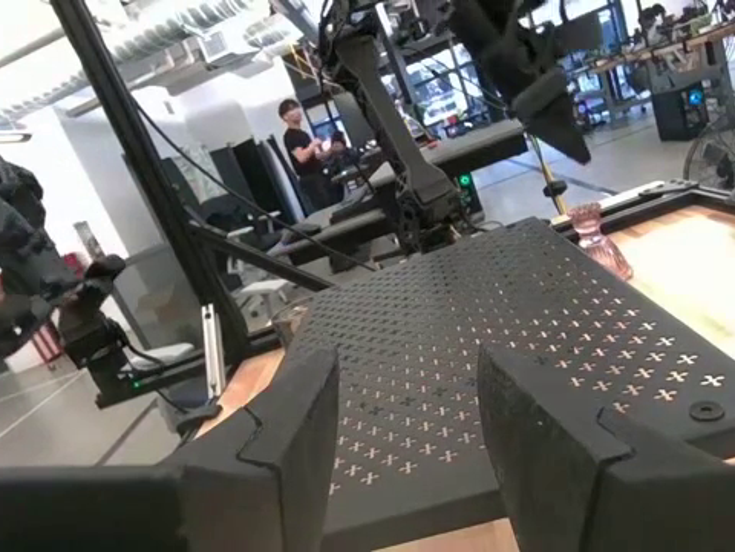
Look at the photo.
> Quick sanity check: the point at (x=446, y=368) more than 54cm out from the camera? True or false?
false
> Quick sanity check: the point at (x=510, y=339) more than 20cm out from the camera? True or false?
true
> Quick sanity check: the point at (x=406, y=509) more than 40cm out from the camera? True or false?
false
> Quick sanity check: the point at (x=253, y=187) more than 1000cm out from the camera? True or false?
false
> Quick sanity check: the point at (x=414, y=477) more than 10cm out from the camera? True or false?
true
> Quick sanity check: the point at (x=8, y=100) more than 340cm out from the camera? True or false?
true
